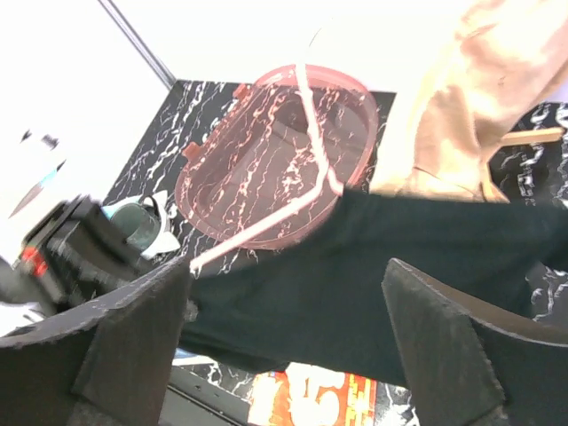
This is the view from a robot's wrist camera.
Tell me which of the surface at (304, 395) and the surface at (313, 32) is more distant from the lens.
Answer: the surface at (313, 32)
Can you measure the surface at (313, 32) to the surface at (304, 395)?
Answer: about 68.9cm
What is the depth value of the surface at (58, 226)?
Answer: about 23.5cm
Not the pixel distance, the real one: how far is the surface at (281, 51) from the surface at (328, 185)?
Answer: about 33.8cm
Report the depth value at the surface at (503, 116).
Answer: about 47.3cm
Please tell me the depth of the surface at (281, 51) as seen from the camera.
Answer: about 79.8cm
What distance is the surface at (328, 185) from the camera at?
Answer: about 72.9cm
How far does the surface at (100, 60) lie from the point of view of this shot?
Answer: about 85.9cm
